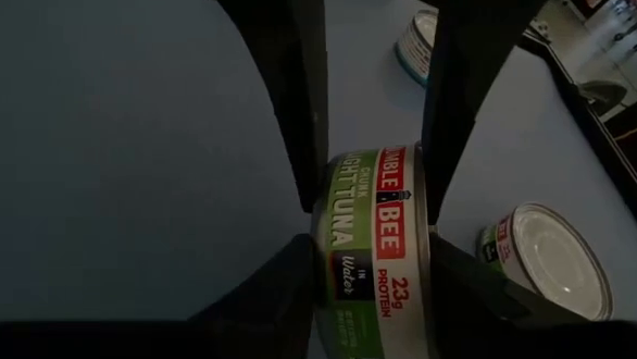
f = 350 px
* **point (475, 283) depth (from camera) (mm):** 70
* **distance camera to point (629, 40) (mm):** 3106
* **farther object (point (608, 310) | point (460, 21)):** point (608, 310)
* **point (255, 147) z distance from camera (mm):** 210
